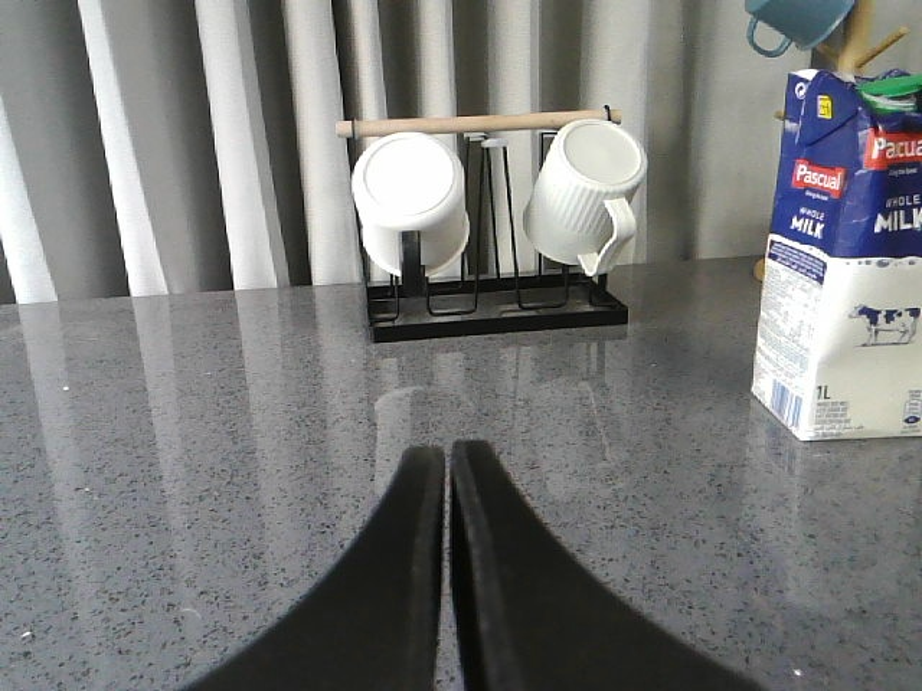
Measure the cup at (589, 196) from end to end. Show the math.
True span ≈ 11.8 cm
Opposite edges: (561, 262), (620, 127)
Span in the image = √((620 - 561)² + (262 - 127)²) = 147 px
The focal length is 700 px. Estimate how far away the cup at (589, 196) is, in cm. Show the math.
Distance from the camera = focal length · true span / span in the image = 700 · 11.8 / 147 = 56.2 cm
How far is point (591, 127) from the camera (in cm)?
55.7
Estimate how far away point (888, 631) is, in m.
0.272
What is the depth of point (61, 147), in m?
0.713
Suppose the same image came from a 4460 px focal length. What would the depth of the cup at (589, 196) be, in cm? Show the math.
Distance from the camera = focal length · true span / span in the image = 4460 · 11.8 / 147 = 358.0 cm
